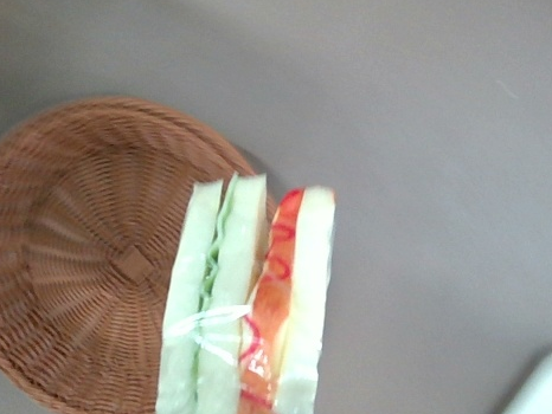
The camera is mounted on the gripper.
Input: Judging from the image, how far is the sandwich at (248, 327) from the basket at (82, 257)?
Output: about 0.358 m
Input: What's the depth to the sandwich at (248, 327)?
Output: about 0.115 m
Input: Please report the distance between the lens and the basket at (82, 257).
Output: about 0.429 m
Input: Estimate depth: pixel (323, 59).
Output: about 0.410 m
